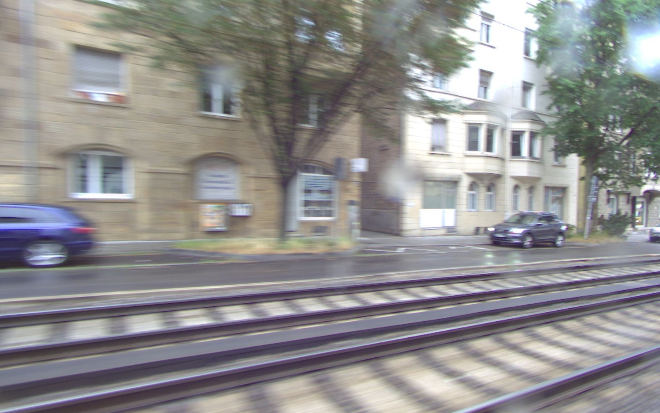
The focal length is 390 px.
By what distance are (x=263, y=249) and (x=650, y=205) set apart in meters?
38.7

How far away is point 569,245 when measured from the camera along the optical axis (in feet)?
61.9

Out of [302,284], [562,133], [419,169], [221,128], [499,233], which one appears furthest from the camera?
[562,133]

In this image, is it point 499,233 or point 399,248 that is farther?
point 499,233

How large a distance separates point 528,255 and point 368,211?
10.3m

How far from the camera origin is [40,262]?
9010mm

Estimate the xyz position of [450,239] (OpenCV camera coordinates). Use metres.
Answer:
(6.10, 1.59, 19.41)

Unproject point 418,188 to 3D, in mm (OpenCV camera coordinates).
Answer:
(4774, -933, 20750)

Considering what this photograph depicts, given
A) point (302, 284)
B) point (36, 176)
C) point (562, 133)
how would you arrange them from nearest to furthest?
point (302, 284) → point (36, 176) → point (562, 133)

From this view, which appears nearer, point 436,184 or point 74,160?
point 74,160

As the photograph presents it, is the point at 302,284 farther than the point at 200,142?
No

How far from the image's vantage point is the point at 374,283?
793 cm

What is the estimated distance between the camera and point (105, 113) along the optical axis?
13.5m

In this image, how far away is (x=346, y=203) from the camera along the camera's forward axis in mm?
15993

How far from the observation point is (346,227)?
1601 cm

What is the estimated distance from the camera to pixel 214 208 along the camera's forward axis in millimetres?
15299

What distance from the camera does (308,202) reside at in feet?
71.0

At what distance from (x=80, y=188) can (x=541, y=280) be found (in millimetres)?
14767

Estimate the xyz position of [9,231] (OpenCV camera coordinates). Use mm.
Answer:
(-7141, 532, 8666)

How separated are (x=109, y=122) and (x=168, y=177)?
2.57 meters

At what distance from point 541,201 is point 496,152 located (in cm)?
662

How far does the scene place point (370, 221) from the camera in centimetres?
2279

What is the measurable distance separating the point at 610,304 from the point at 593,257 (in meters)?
8.09
